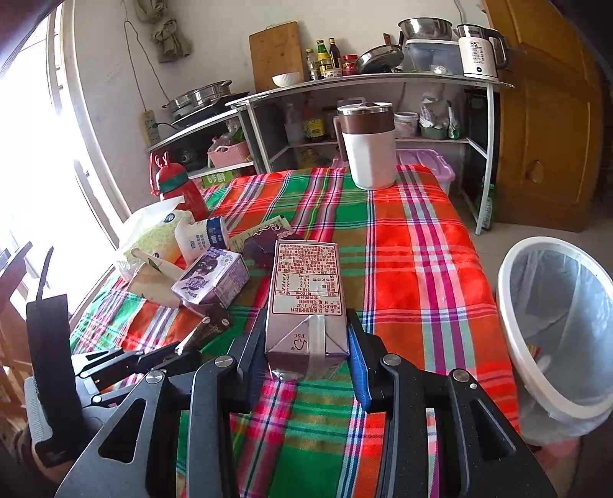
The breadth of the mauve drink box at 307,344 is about 3.6cm.
